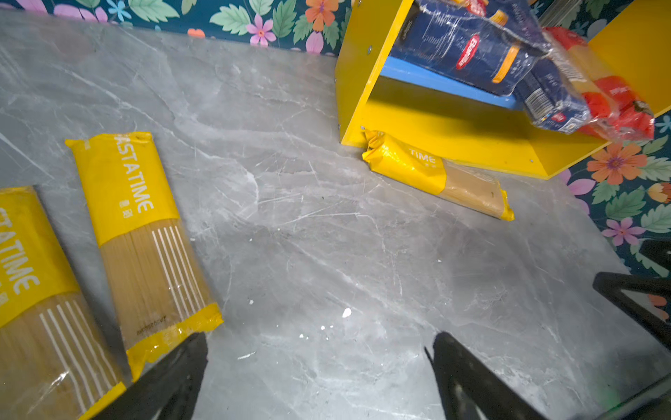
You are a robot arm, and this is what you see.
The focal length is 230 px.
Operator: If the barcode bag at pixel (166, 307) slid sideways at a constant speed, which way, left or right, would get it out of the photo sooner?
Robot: left
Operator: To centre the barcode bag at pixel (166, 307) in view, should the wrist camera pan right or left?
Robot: left
